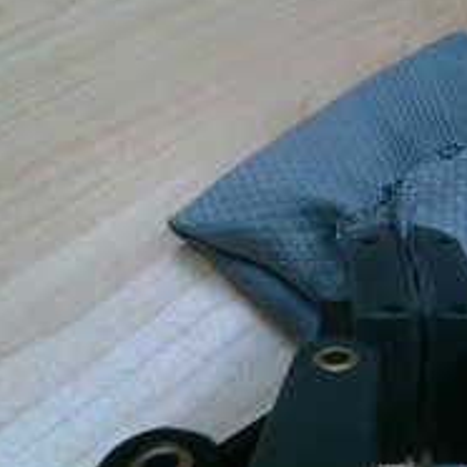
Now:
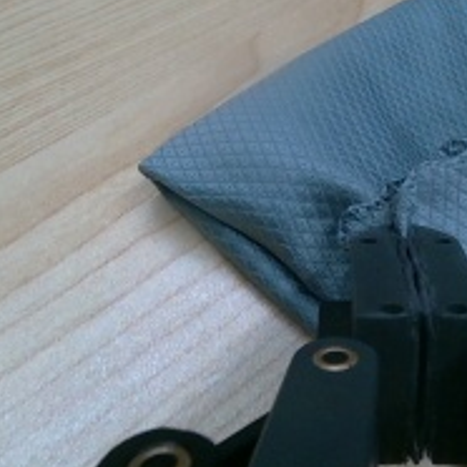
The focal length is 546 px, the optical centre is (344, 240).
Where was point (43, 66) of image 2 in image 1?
[102, 131]
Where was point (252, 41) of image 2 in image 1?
[302, 105]
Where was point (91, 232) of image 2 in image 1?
[155, 308]
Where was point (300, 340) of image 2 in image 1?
hidden
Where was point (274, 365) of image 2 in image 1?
hidden
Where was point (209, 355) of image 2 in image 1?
hidden
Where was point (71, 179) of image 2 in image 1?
[134, 251]
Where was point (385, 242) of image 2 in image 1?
on the gripper
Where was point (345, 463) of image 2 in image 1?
on the gripper
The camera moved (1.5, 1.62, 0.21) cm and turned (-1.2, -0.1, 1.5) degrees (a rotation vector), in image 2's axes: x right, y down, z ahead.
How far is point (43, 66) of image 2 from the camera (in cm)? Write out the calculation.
Match in image 1: (102, 131)
Lens distortion: small
Without the rotation = (102, 131) rotated by (1.2, 0.1, -1.5) degrees = (99, 126)
Parallax in y = 126 - 66 = 60 px
Pixels from centre = 126 - 240 = -114 px
Depth = (focal length * move down - pixels from centre * move ahead) / parallax = (546 * 1.62 - (-114) * 0.21) / 60 = (884.52 - (-23.94)) / 60 = 908.46 / 60 = 15.1 cm
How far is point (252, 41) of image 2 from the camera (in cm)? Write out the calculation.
Match in image 1: (302, 105)
Lens distortion: small
Without the rotation = (302, 105) rotated by (1.2, 0.1, -1.5) degrees = (299, 94)
Parallax in y = 94 - 41 = 53 px
Pixels from centre = 94 - 240 = -146 px
Depth = (focal length * move down - pixels from centre * move ahead) / parallax = (546 * 1.62 - (-146) * 0.21) / 53 = (884.52 - (-30.66)) / 53 = 915.18 / 53 = 17.3 cm
